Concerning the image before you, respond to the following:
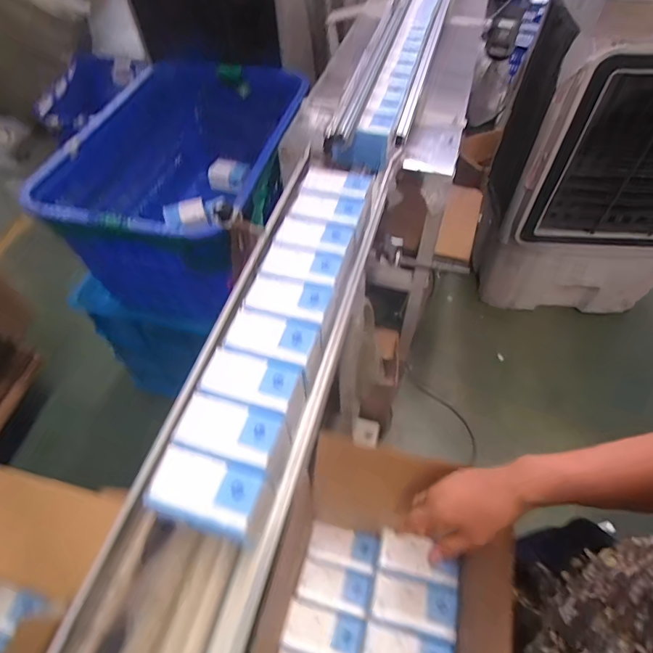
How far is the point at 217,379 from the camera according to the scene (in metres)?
0.539

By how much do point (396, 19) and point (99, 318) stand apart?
109.5cm

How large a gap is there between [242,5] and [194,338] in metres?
0.974

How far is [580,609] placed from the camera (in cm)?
32.0

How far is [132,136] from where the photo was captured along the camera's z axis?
48.90 inches

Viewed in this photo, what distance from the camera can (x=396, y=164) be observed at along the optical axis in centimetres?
85.1

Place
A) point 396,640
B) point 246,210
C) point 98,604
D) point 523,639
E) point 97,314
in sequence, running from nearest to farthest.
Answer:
point 523,639
point 98,604
point 396,640
point 246,210
point 97,314

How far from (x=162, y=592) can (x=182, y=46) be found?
166.4cm

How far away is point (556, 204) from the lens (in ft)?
4.251

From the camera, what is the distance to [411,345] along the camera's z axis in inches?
63.01

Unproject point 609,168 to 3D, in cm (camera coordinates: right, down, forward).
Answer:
(78.5, -43.7, 118.4)

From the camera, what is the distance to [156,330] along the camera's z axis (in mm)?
1205

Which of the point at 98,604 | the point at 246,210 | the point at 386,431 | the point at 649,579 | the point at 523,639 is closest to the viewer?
the point at 649,579

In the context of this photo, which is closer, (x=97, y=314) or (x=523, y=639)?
(x=523, y=639)

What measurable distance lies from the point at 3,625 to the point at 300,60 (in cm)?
147.9

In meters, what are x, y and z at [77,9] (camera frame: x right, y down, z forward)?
(-1.251, -1.598, 2.151)

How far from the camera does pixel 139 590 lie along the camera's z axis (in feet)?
1.587

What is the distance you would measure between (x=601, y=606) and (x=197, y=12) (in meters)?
1.685

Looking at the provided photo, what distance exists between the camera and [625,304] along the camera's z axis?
5.448 feet

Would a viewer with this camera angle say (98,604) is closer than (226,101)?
Yes

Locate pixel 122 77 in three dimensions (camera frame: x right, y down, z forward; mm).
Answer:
(-1119, -1362, 2341)

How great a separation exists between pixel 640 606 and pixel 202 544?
0.431 m

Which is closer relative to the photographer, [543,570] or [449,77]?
[543,570]
